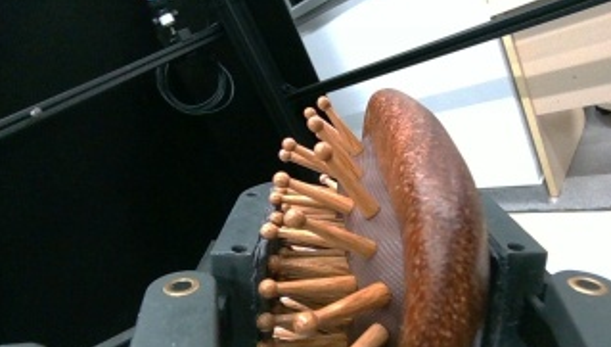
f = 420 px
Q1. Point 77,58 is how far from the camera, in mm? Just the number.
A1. 1270

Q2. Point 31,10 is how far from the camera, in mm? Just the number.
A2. 1205

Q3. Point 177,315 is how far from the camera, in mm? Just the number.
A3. 67

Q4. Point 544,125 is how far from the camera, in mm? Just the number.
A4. 1394

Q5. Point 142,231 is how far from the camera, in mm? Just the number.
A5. 1368

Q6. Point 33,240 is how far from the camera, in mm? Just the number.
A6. 1162

